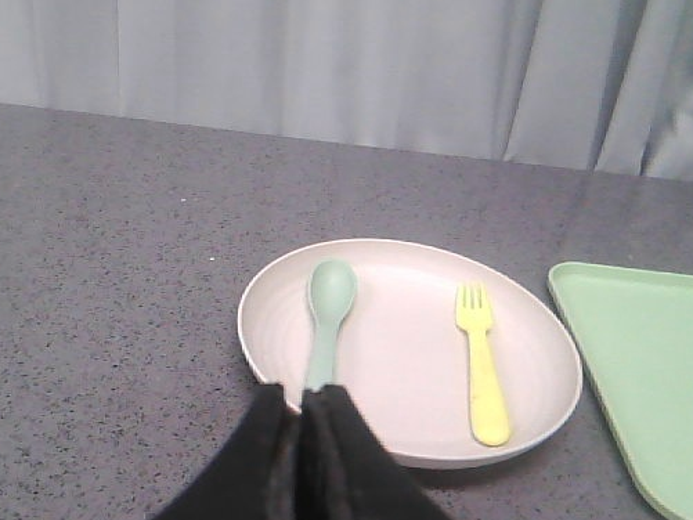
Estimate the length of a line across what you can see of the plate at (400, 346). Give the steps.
Real size: about 22.0 cm
Opposite edges: (262, 271), (561, 424)
Size in the image = sqrt((561 - 262)^2 + (424 - 271)^2) = 336 px
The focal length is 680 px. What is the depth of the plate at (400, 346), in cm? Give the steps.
Depth = focal length * real size / size in the image = 680 * 22.0 / 336 = 44.5 cm
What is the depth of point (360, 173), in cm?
71.4
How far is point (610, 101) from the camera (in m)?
0.745
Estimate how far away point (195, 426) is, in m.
0.396
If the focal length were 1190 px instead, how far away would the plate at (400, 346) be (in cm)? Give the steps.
Depth = focal length * real size / size in the image = 1190 * 22.0 / 336 = 77.9 cm
